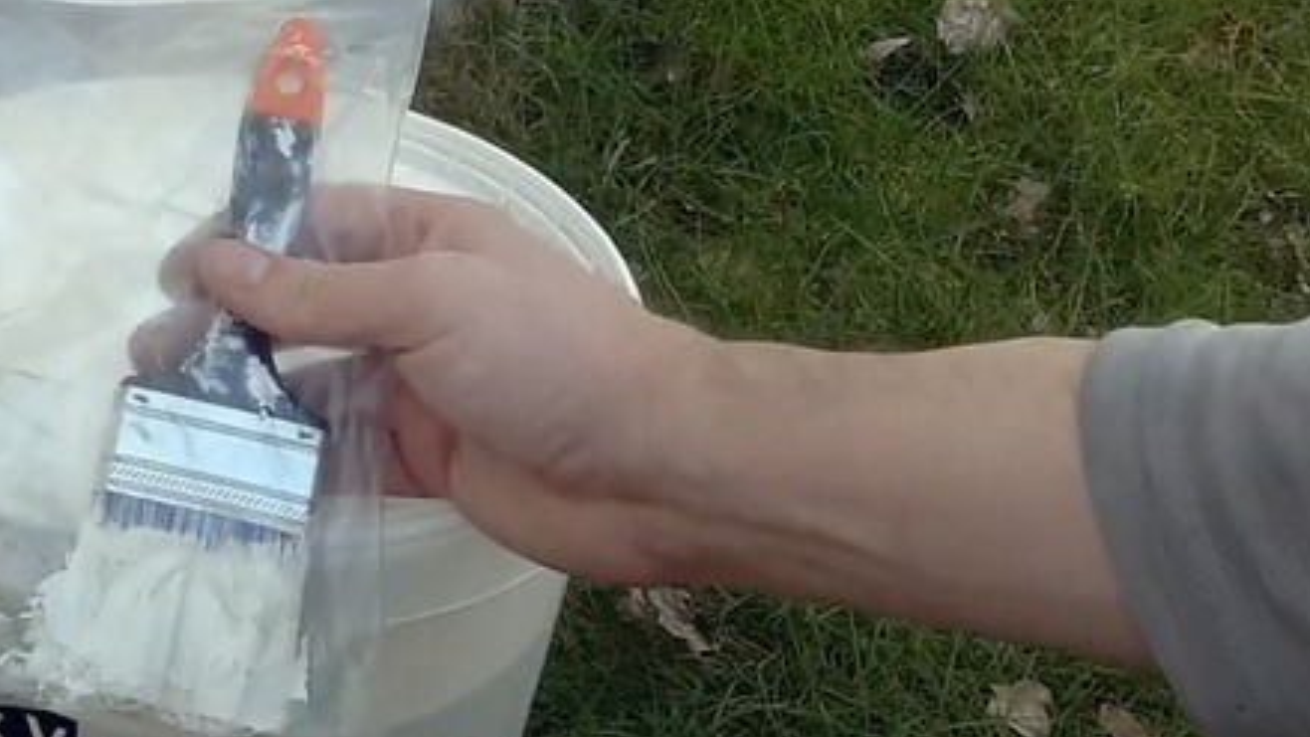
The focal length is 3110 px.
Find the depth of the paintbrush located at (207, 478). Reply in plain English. Approximately 947 millimeters.
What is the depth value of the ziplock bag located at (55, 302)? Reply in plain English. I'd estimate 1007 millimeters.
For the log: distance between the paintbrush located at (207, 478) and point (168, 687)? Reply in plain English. About 65 millimeters.
